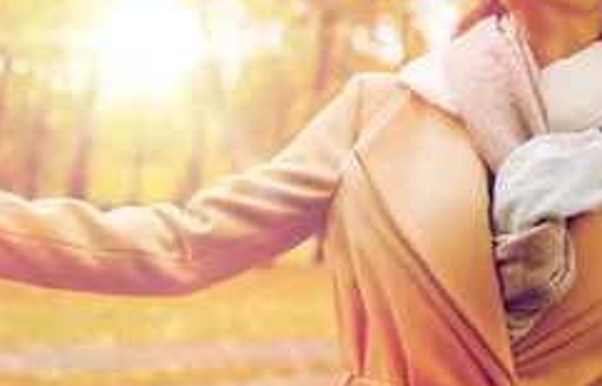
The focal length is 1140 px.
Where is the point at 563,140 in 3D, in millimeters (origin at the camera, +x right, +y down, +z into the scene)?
(457, -90, 1953)

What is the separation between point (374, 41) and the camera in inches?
483

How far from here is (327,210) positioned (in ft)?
7.20

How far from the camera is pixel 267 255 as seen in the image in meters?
2.25

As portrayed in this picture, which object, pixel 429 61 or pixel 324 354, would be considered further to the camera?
pixel 324 354

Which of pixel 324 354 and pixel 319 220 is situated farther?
pixel 324 354

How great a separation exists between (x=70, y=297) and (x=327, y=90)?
808 centimetres

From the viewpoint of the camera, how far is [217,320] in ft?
58.1

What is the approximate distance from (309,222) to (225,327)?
1459 centimetres

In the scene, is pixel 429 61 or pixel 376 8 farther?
pixel 376 8

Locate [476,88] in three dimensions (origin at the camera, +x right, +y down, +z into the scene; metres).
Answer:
(0.32, -0.19, 2.04)

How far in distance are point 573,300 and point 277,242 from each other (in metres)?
0.57

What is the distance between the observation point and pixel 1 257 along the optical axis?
2093 millimetres

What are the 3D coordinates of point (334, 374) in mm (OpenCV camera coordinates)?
(379, 1972, 12615)

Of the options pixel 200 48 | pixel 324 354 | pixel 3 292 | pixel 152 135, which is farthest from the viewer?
pixel 152 135

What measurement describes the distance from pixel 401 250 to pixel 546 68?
0.48 meters

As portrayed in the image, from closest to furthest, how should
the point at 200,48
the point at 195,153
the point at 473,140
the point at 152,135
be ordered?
the point at 473,140 → the point at 200,48 → the point at 195,153 → the point at 152,135

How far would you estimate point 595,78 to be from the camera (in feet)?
6.93

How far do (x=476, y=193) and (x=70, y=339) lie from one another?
503 inches

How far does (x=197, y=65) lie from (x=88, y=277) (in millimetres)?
26862

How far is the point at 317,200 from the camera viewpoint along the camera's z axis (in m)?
2.18

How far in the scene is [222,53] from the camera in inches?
939

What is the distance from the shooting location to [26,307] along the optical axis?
17725 millimetres
